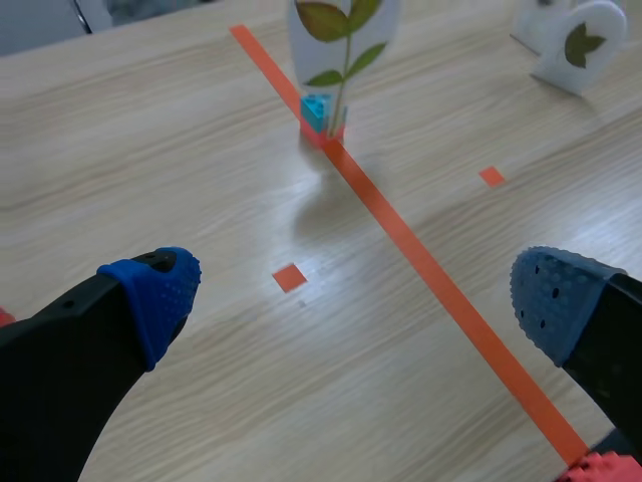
camera depth of point column 501, row 198: 14.2 inches.
point column 318, row 388 distance from lens: 10.7 inches.
depth reading for point column 352, row 141: 15.3 inches.
point column 451, row 444 range from camera: 10.1 inches.
camera range to point column 257, row 165: 14.5 inches.
camera depth of point column 52, row 138: 14.8 inches.
